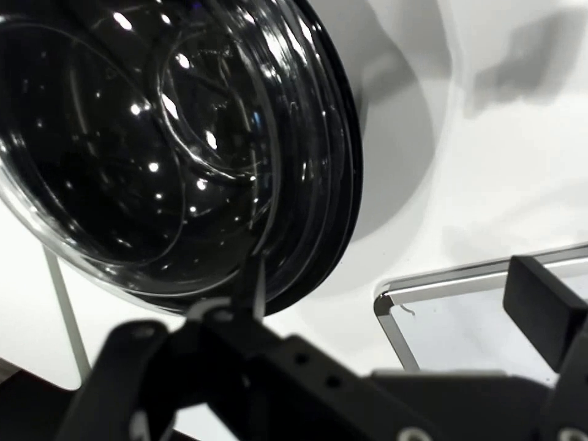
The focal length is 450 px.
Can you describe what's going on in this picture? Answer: A shiny, round glass-like vessel with a dark interior sits on a white surface, catching many bright reflections. Black gripper parts cross the bottom of the view, and a flat panel with a metallic frame lies at the lower right. Soft shadows fall across the surface on the right.
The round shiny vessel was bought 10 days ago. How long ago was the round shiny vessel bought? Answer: 10 days ago
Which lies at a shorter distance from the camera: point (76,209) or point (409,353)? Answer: point (76,209)
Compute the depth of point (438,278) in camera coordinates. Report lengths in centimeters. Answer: 34.0 cm
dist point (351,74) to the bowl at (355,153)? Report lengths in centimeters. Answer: 8.0 cm
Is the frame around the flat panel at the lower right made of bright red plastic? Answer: No, it's silvery and looks metallic.
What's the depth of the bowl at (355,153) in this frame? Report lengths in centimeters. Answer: 23.9 cm
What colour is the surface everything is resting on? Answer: The surface is white.
